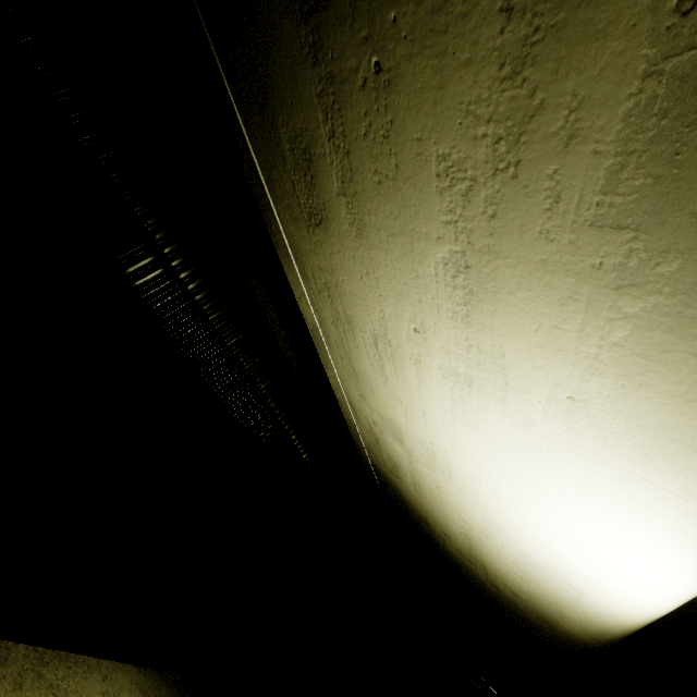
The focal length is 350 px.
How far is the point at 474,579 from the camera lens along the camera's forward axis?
542 centimetres

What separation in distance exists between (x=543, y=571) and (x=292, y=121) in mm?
4356

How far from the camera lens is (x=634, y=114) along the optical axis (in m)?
1.02

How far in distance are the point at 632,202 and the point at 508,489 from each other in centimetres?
246

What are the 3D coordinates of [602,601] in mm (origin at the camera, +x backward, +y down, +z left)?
(-2879, 2092, -2101)

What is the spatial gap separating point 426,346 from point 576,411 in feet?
3.28

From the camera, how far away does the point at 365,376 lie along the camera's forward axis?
146 inches

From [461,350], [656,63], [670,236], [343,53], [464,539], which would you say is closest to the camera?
[656,63]

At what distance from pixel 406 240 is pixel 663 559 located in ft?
7.88

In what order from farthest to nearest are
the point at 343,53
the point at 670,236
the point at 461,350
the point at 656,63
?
the point at 461,350 > the point at 343,53 > the point at 670,236 > the point at 656,63

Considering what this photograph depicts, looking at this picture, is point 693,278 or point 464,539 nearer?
point 693,278

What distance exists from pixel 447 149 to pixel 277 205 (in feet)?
5.73

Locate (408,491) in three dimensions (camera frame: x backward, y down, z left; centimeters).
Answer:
(-513, 211, -89)

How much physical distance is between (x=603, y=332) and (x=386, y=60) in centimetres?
148

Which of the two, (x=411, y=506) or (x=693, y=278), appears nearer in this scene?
(x=693, y=278)

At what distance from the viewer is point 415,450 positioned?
3934 millimetres

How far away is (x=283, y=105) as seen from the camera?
2.10m

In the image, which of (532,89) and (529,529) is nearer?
(532,89)

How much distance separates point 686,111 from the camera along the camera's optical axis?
0.94 m

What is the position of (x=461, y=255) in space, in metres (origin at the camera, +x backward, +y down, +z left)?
(-1.80, -0.48, -0.58)

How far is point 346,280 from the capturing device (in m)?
2.79

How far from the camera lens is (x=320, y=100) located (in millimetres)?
1863

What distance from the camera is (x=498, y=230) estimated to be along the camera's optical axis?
156 centimetres
